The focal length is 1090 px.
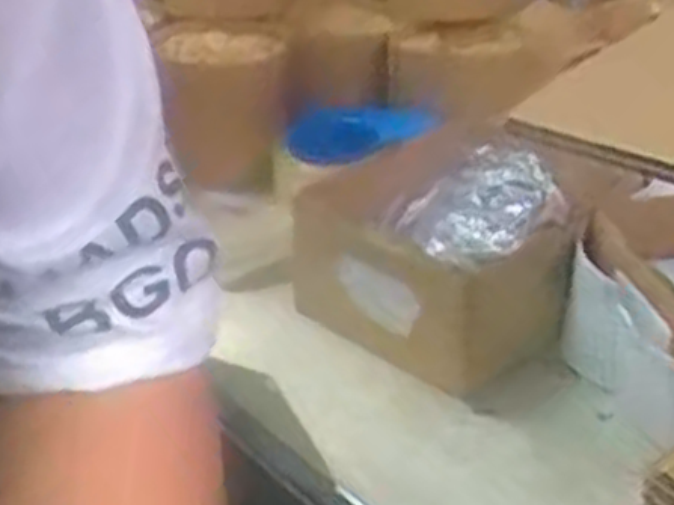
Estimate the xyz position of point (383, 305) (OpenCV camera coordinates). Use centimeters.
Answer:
(2.9, 3.3, 68.6)

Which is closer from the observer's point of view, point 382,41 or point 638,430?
point 638,430

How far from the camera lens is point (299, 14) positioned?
103.8 cm

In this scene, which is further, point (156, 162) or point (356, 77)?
point (356, 77)

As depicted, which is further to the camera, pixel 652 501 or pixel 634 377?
pixel 634 377

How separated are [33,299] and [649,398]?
0.394 m

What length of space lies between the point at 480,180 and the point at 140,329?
1.661ft

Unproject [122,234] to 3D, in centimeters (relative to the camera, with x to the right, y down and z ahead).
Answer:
(-6.3, -0.5, 31.8)

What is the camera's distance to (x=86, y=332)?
1.065 feet

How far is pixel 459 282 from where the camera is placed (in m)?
0.625

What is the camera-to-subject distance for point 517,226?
77.0 centimetres

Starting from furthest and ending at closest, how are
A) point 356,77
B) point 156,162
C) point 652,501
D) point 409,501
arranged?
point 356,77 > point 409,501 > point 652,501 > point 156,162

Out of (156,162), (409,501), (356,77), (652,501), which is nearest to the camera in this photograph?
(156,162)

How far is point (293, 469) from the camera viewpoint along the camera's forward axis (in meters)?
0.622

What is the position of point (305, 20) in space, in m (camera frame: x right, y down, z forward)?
(-0.030, -0.219, 1.024)

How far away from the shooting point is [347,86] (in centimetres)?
97.8

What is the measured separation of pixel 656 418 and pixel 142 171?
1.263 feet

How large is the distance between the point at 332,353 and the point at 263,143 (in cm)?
23.1

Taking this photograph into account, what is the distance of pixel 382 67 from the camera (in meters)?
0.975

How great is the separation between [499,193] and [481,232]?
0.092m

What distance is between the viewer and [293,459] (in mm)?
625

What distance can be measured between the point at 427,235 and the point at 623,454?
18.6cm

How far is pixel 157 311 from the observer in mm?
337
